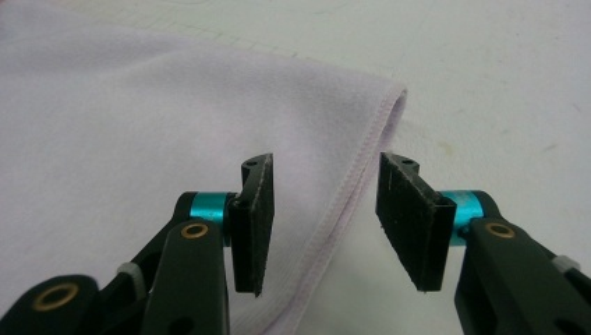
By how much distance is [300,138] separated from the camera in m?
0.167

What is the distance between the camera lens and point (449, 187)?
0.153 meters

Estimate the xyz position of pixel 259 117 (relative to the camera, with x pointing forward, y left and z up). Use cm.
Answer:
(18.0, 2.1, 2.9)

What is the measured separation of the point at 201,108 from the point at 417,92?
14.0cm

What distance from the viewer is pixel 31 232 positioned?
158mm

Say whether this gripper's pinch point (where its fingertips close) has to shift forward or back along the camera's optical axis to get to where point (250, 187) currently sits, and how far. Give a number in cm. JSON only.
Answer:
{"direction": "back", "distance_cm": 3.2}

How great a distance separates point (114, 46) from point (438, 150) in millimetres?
238

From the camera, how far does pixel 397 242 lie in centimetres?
8.9

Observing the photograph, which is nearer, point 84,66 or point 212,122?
point 212,122

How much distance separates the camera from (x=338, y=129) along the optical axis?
16.1cm

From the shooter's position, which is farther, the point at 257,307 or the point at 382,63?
the point at 382,63

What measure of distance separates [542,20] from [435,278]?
268 millimetres

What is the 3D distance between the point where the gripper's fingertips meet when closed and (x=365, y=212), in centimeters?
4.2

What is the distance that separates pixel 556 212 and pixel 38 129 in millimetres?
309

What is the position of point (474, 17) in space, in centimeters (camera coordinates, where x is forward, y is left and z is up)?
(24.7, -14.8, 12.3)

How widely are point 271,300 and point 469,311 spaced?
0.204ft

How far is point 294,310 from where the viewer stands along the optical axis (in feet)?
0.344

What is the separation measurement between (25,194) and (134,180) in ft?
0.213

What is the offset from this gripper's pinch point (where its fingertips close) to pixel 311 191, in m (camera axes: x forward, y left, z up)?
(0.037, 0.001, -0.006)

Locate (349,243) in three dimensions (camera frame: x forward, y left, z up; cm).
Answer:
(14.0, -2.5, -3.5)

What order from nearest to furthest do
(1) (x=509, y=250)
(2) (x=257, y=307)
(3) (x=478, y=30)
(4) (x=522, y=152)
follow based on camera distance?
(1) (x=509, y=250)
(2) (x=257, y=307)
(4) (x=522, y=152)
(3) (x=478, y=30)

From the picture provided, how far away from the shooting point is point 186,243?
0.064m

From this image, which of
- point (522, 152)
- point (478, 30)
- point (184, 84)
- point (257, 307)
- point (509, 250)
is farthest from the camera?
point (478, 30)

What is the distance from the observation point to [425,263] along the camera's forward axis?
0.242ft

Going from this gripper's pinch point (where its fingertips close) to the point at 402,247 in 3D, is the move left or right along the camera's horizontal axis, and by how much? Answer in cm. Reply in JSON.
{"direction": "right", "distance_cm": 2.2}

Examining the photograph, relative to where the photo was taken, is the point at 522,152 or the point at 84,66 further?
the point at 84,66

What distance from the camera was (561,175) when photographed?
152 mm
